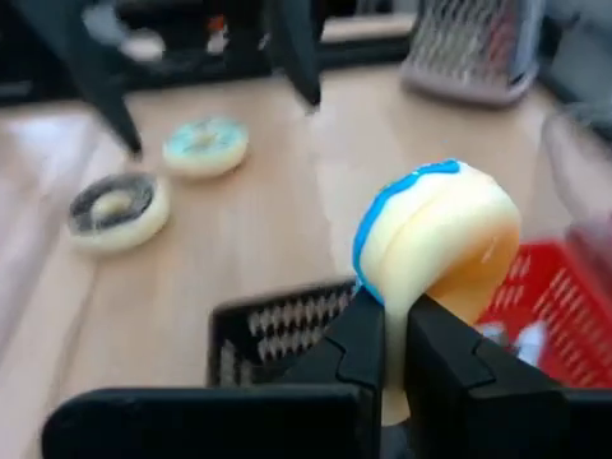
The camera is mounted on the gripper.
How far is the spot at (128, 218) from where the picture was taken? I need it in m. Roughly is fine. The depth is 0.35 metres.
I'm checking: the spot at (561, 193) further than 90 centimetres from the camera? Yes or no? no
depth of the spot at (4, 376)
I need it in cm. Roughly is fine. The camera is 29 centimetres from the spot at (4, 376).
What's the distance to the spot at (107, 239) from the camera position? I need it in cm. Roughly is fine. Roughly 35 centimetres.
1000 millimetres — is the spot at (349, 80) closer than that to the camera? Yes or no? yes
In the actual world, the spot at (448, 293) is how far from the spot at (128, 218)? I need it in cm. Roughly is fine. About 31 centimetres, straight-line.
